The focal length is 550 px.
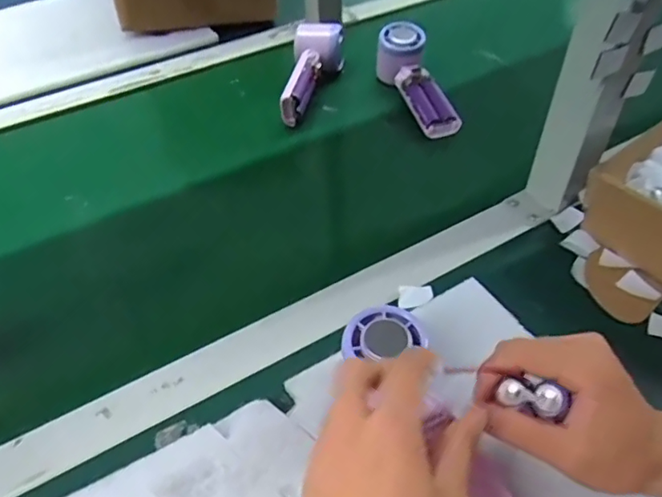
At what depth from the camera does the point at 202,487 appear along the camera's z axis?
13.84 inches

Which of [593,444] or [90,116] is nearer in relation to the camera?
[593,444]

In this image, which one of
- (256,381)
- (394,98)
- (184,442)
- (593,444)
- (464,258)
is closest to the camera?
(593,444)

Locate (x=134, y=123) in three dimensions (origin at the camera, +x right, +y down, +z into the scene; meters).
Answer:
(-0.209, -0.132, 0.589)

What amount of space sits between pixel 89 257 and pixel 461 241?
0.37m

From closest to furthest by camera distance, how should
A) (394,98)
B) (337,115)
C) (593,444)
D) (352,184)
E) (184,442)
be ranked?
(593,444)
(184,442)
(394,98)
(337,115)
(352,184)

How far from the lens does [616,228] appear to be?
1.472 ft

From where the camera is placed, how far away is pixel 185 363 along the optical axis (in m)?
0.42

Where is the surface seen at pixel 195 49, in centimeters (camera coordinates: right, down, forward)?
(-19.0, -27.9, 77.6)

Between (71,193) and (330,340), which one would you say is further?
(71,193)

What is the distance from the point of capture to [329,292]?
0.47 metres

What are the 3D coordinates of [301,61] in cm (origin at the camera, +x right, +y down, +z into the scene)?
(-3.4, -21.9, 64.9)

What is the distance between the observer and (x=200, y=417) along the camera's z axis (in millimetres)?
393

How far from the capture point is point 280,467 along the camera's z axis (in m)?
0.36

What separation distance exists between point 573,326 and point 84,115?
1.658ft

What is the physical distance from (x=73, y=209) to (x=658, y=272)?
540mm

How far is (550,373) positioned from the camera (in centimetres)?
28.8

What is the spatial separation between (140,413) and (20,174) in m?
0.30

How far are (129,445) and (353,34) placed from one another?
64.4 cm

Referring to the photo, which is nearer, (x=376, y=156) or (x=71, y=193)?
(x=71, y=193)

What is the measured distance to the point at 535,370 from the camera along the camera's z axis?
290mm

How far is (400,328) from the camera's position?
0.36 m

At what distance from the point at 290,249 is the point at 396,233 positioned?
256 millimetres
